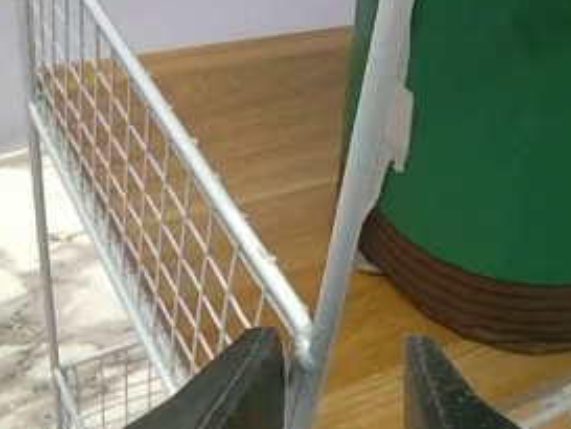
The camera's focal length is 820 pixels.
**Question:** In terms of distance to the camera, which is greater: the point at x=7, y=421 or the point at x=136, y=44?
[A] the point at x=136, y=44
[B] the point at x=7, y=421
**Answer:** A

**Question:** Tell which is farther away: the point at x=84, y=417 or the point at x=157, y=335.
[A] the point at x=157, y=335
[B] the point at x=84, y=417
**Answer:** B

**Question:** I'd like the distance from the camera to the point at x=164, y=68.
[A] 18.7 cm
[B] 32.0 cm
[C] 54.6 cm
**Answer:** B

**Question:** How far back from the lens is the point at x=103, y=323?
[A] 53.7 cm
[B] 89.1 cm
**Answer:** A

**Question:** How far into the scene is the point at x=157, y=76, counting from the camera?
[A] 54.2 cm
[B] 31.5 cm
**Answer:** B

